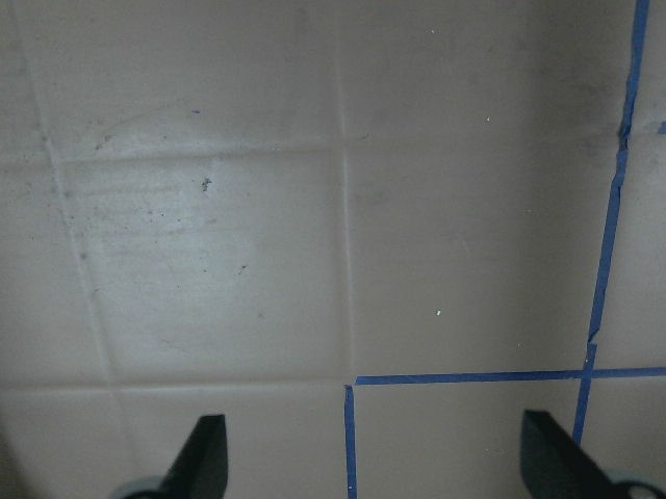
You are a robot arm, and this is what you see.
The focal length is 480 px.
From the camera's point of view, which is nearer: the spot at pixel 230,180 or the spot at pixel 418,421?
The spot at pixel 230,180.
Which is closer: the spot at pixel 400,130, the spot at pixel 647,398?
The spot at pixel 400,130.
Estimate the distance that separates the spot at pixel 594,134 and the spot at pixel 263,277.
31.3 cm.
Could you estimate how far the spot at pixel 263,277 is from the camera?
45.4 cm.
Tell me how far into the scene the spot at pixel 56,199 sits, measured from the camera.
43.3 cm.
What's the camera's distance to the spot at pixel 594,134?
40.0 cm.
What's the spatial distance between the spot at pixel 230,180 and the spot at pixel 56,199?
16.0 cm.
